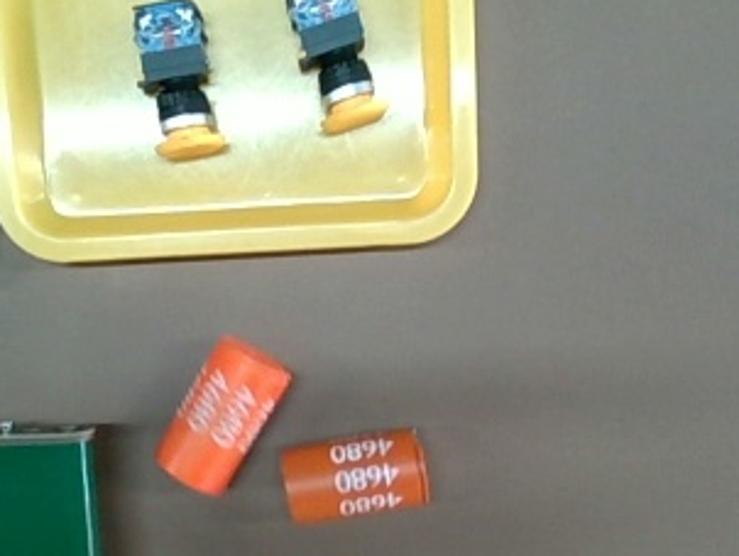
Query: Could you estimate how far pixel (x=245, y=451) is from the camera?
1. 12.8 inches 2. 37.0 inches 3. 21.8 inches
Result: 3. 21.8 inches
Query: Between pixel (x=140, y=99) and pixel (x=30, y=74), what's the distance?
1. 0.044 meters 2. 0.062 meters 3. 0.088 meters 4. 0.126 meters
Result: 2. 0.062 meters
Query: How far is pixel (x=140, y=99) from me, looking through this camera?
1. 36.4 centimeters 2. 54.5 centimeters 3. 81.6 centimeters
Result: 2. 54.5 centimeters
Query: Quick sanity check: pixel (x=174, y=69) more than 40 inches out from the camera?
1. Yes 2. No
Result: 2. No
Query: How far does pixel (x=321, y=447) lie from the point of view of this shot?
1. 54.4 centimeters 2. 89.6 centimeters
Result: 1. 54.4 centimeters
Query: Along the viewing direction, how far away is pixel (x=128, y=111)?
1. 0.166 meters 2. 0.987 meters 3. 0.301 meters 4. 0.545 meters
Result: 4. 0.545 meters
